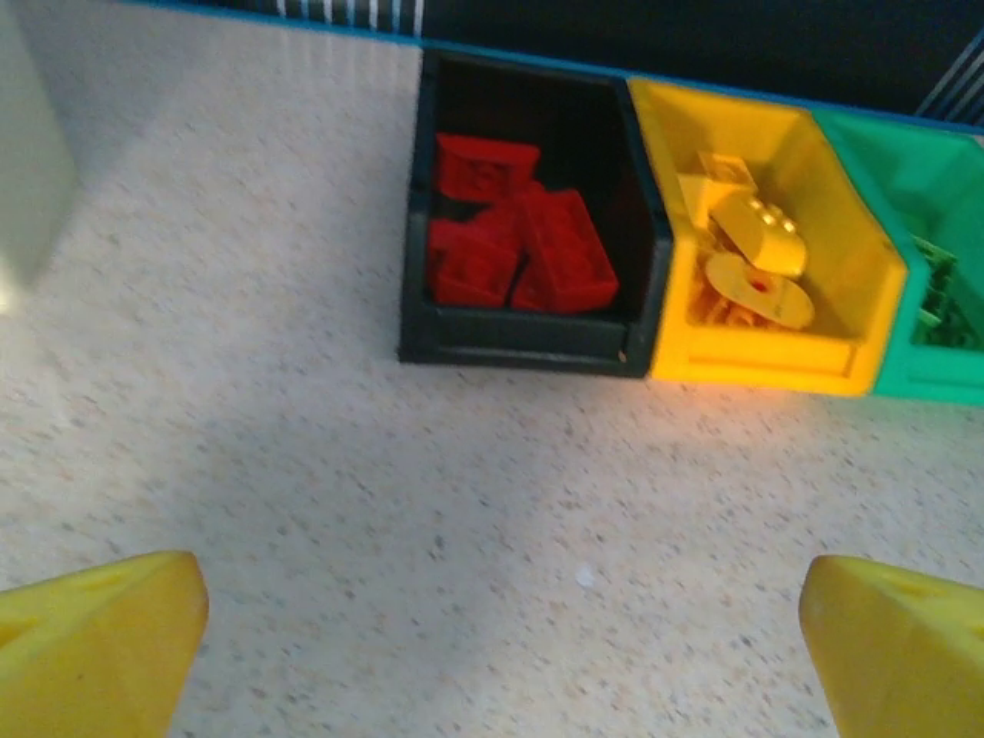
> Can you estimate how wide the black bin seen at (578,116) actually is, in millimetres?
117
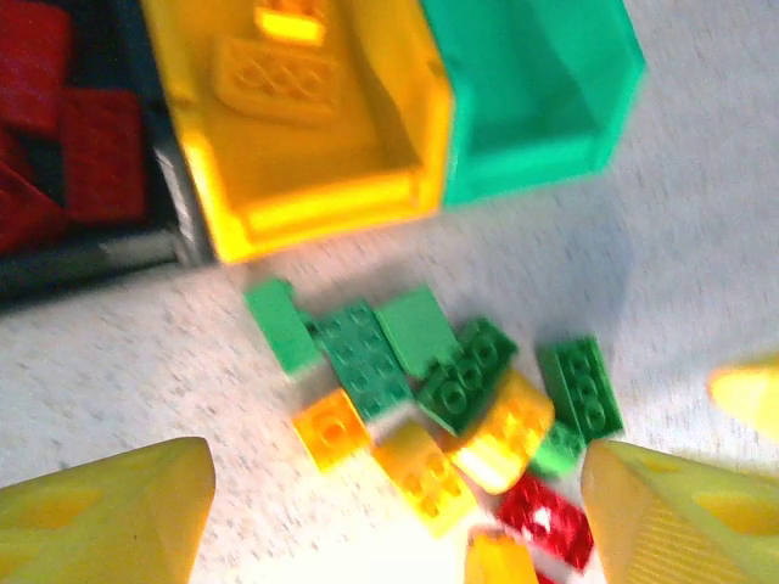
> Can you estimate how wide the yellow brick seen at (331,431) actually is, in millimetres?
31
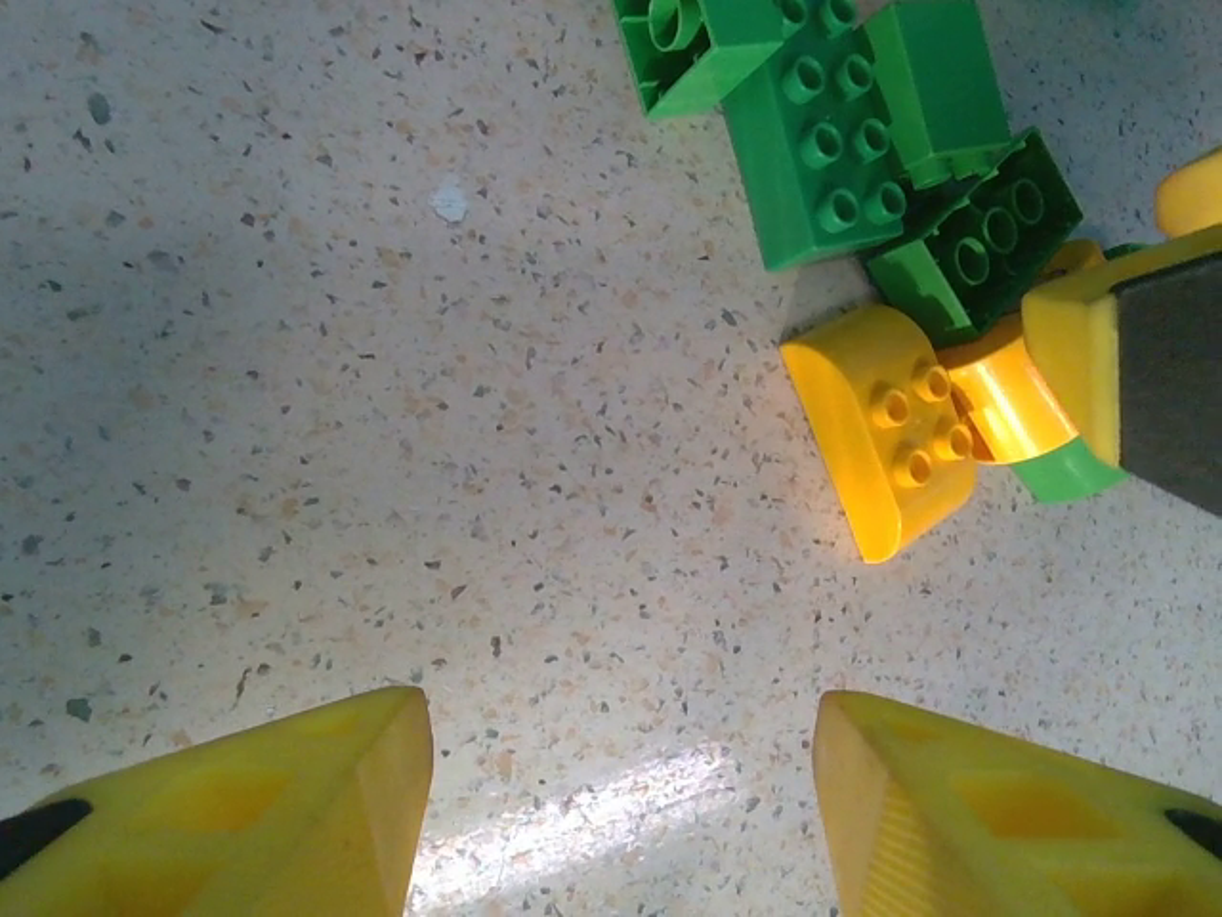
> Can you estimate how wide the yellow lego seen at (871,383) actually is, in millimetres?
35
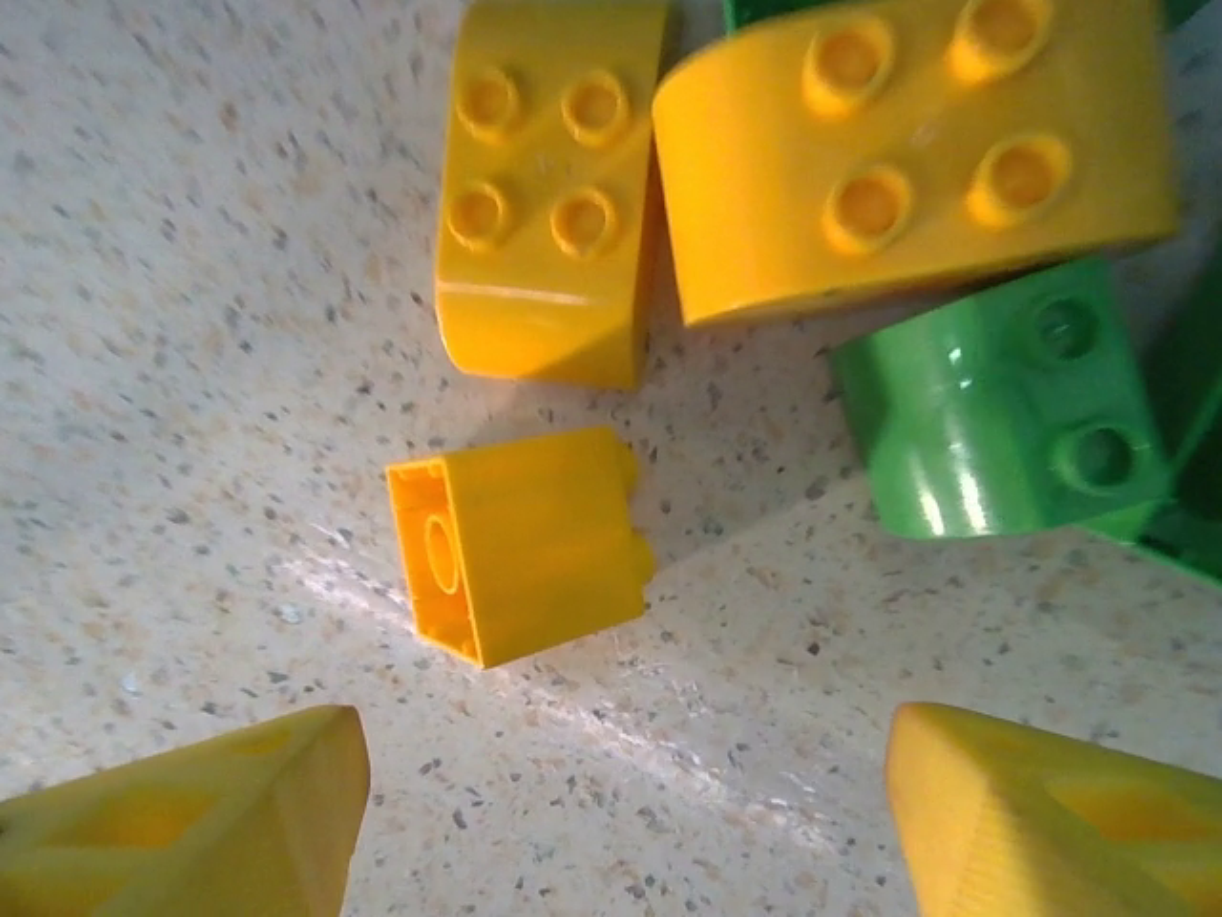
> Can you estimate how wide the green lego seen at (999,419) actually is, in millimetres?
37
